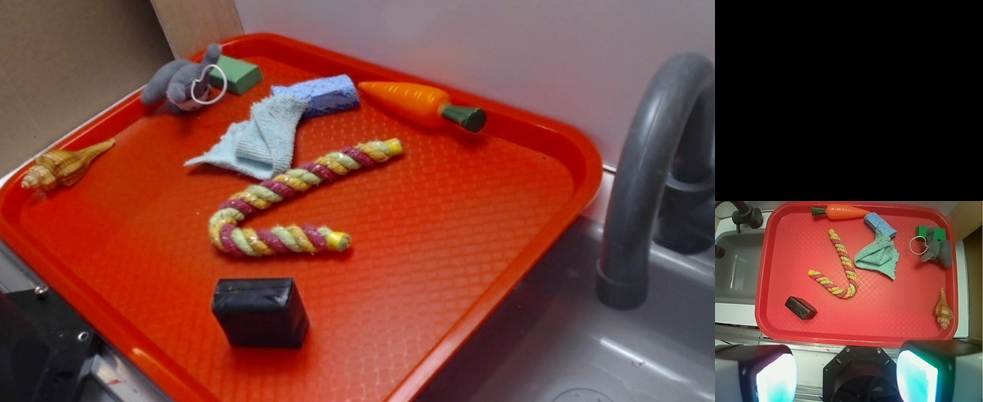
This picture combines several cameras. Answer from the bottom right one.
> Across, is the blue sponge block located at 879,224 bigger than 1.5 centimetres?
yes
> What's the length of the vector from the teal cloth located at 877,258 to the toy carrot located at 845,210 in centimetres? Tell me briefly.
It comes to 13.8 centimetres.
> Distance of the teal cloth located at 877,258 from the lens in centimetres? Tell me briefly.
It's about 30.9 centimetres away.
